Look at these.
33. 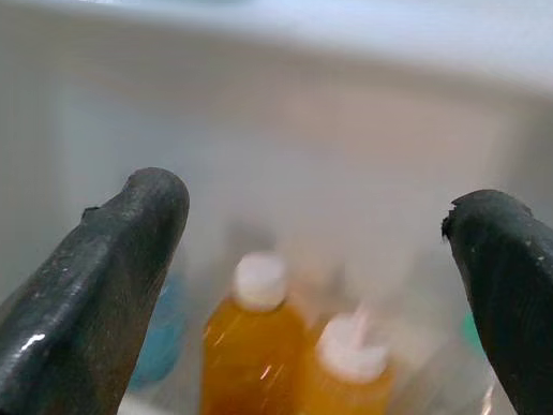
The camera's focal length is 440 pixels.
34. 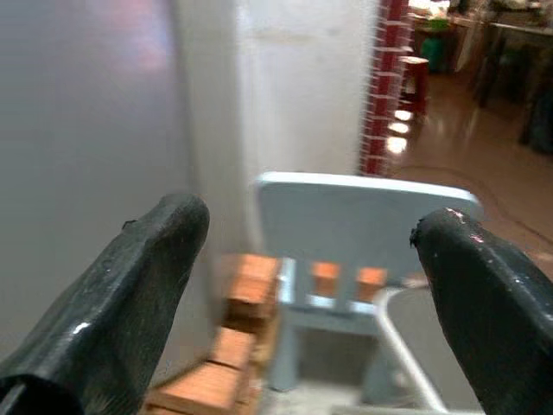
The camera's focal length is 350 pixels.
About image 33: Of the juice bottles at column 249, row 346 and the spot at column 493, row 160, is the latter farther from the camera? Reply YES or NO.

NO

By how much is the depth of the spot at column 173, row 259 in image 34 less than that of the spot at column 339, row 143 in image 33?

141mm

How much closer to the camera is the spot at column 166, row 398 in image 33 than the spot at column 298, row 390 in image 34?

616mm

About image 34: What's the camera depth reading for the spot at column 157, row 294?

approx. 73mm

